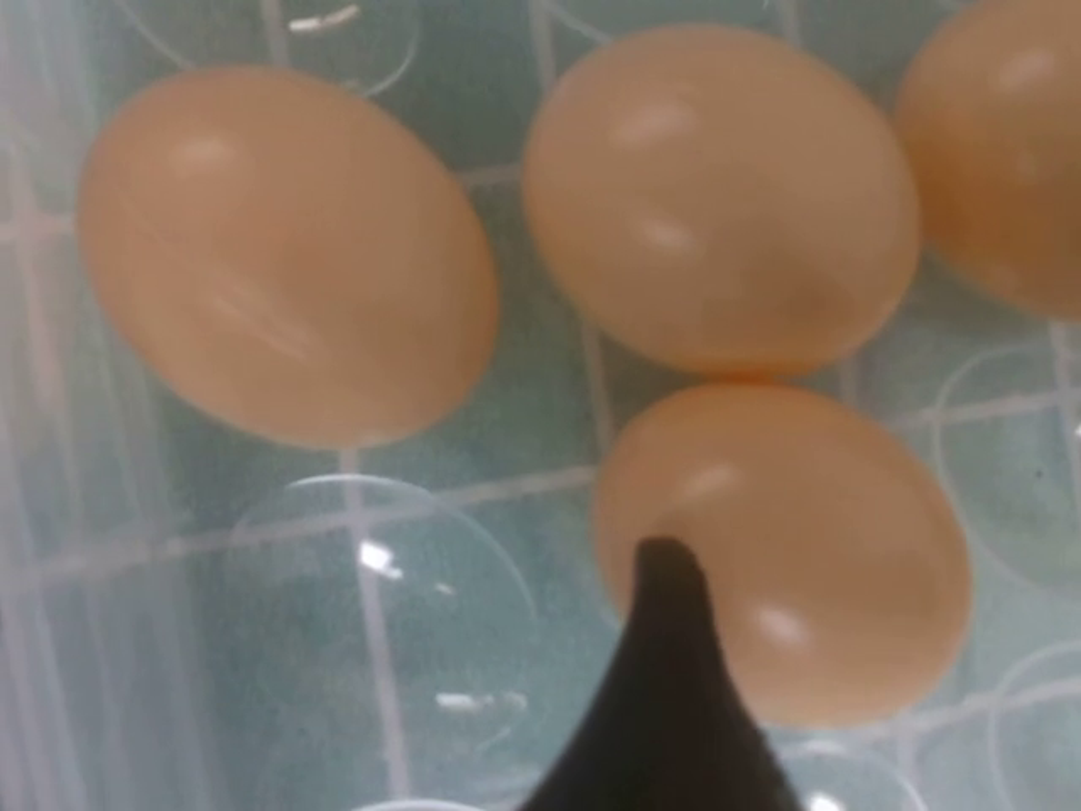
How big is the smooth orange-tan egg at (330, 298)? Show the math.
True span ≈ 5.4 cm
Edge pixels: (133, 102), (445, 413)
Apparent span = √((445 - 133)² + (413 - 102)²) = 441 px
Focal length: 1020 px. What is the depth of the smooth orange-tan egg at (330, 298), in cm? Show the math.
Depth = focal length × true span / apparent span = 1020 × 5.4 / 441 = 12.5 cm
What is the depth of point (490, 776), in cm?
16.2
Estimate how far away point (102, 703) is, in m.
0.153
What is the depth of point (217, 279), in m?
0.121
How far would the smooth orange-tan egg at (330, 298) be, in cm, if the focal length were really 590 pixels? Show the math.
Depth = focal length × true span / apparent span = 590 × 5.4 / 441 = 7.2 cm
